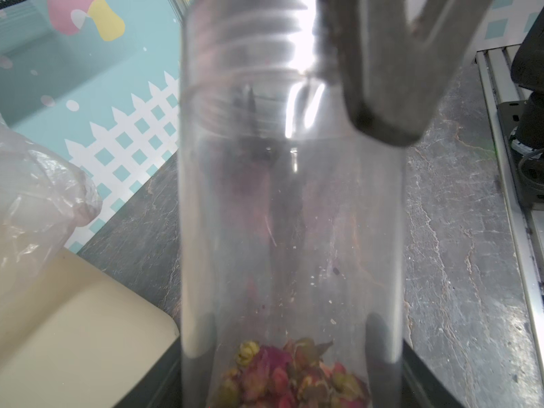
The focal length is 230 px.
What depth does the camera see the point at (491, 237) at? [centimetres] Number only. 23.2
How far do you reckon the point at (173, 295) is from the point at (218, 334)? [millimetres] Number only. 308
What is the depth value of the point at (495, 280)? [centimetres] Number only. 20.8
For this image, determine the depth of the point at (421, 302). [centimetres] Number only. 22.1
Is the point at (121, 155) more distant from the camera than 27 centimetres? yes
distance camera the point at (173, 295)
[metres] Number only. 0.342
